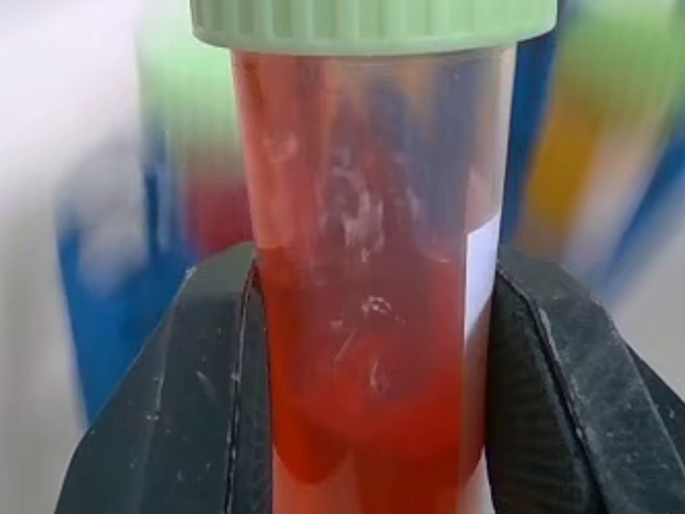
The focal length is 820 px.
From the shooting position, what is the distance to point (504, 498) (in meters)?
0.086

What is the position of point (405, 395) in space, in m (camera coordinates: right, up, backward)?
(0.006, -0.014, -0.083)

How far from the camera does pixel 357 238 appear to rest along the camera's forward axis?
77mm

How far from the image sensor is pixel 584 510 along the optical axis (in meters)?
0.064

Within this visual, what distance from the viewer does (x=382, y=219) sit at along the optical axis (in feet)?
0.249

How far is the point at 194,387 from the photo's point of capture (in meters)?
0.070

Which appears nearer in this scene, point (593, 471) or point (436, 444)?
point (593, 471)

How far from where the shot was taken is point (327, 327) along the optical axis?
0.268 ft

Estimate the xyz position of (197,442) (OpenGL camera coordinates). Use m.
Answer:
(-0.011, -0.014, -0.064)

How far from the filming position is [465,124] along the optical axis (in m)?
0.074

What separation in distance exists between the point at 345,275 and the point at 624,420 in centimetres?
2.7

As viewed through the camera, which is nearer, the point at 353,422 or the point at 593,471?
the point at 593,471

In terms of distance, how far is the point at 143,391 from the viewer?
70 mm

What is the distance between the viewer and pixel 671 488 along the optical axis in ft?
0.208

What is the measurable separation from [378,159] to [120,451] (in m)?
0.033

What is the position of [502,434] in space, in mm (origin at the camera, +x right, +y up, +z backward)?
(16, -18, -86)

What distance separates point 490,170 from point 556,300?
1.4 cm

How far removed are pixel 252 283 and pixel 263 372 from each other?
0.011 meters

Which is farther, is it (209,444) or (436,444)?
(436,444)

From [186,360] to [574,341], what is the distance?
3.5 centimetres

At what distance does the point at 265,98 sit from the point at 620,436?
4.2 cm
